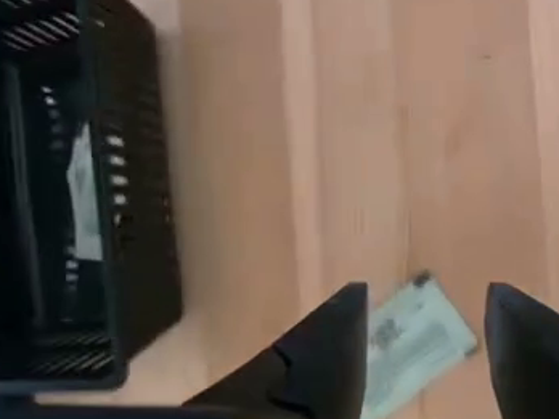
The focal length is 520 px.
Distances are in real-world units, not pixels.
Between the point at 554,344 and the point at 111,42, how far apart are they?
183mm

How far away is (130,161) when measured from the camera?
0.683ft

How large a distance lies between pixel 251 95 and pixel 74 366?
123 millimetres

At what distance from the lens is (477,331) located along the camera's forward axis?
17.7 centimetres

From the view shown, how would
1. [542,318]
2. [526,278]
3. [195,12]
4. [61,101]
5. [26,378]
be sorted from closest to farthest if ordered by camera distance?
[542,318], [526,278], [26,378], [195,12], [61,101]

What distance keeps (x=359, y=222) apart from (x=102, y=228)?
90mm

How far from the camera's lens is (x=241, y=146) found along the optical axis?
0.220 m

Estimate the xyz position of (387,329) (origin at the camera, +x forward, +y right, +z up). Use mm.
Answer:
(192, 41, -46)

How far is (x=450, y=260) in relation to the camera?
7.16 inches

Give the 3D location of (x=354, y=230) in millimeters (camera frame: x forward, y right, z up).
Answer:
(199, 29, -8)

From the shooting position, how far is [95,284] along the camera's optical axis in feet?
0.823

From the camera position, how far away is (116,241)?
0.190 metres

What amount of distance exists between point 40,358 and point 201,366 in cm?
6.1

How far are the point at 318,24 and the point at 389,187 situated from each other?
70 mm

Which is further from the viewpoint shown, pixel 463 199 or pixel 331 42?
pixel 331 42

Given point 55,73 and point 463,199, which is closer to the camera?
point 463,199

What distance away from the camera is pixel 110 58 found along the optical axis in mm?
199

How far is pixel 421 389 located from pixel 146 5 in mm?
199

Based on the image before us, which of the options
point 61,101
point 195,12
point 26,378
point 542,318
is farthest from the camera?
point 61,101

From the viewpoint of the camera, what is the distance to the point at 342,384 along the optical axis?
73 millimetres

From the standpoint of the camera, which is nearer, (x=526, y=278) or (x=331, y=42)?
(x=526, y=278)

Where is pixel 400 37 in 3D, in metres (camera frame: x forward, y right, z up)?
(0.191, 0.046, 0.064)

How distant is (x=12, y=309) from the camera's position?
26.2 cm
